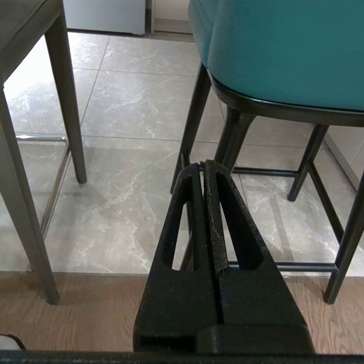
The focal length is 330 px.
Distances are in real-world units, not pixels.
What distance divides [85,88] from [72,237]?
0.893 meters

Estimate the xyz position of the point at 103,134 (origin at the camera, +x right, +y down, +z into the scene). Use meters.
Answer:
(-0.315, -0.186, 1.300)

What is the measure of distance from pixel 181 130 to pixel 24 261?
31.29 inches

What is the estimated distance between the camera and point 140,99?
1.532 metres

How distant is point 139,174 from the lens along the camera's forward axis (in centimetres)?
114.6

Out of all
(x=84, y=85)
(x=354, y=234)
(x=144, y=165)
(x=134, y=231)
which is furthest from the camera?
(x=84, y=85)

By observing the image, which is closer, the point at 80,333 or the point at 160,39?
the point at 80,333

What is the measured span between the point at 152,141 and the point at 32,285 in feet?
2.298

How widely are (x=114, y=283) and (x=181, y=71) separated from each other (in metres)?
1.301

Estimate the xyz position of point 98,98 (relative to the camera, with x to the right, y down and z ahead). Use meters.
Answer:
(-0.386, -0.386, 1.503)

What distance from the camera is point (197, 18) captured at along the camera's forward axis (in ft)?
1.902

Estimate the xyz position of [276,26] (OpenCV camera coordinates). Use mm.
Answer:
(106, -176, 370)

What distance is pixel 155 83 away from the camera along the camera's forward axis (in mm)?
1656

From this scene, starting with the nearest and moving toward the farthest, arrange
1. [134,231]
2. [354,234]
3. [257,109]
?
[257,109] < [354,234] < [134,231]

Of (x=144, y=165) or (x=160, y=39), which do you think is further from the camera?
(x=160, y=39)

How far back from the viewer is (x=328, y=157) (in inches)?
52.65

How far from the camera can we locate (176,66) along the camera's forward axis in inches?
72.55

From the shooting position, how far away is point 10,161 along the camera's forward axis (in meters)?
0.494

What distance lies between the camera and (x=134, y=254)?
0.901m

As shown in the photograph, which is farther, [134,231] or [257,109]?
[134,231]

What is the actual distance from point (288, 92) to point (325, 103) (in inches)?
2.23

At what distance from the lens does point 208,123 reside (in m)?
1.440

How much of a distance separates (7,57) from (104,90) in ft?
3.765
